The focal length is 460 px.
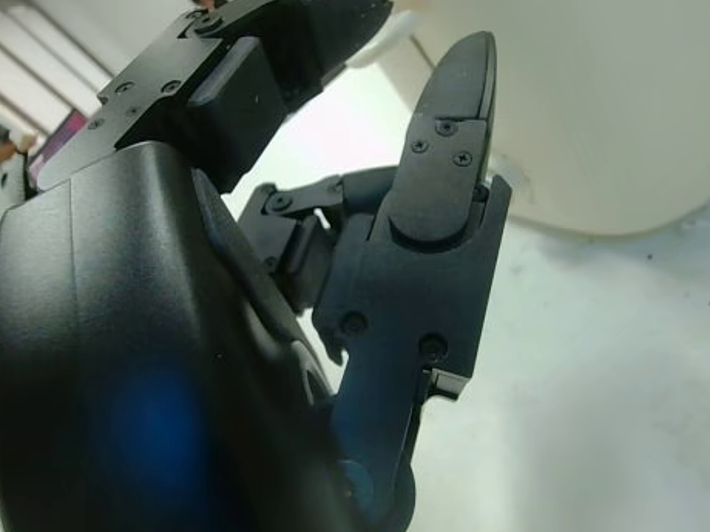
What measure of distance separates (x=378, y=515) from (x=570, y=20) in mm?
154

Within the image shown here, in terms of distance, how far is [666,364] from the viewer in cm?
16.2

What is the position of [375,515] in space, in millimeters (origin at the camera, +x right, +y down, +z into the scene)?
(3, 37, 67)

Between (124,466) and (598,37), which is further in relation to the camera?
(598,37)

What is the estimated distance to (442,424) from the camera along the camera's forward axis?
0.205m

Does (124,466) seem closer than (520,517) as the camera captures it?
Yes

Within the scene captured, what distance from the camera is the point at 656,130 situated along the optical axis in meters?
0.170

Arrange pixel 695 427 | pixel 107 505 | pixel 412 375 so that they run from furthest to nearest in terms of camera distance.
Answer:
pixel 695 427
pixel 412 375
pixel 107 505

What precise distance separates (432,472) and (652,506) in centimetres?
7.9

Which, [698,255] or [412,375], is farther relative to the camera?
[698,255]

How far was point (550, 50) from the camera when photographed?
0.507 feet

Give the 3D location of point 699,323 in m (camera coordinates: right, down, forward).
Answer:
(0.120, 0.020, 0.164)

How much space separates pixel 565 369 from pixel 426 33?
0.456 feet

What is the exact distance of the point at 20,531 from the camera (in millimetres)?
53

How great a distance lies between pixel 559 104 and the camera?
0.167 m

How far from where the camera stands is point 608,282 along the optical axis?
19.5cm

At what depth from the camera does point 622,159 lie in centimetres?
17.7

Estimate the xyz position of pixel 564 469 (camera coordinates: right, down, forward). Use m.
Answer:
(0.073, 0.071, 0.163)

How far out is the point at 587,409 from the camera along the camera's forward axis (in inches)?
6.69

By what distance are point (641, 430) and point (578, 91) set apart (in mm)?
117

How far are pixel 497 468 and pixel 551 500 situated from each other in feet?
0.074

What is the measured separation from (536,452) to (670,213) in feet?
0.356

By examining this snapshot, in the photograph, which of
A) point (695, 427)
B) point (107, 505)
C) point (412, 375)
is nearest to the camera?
point (107, 505)
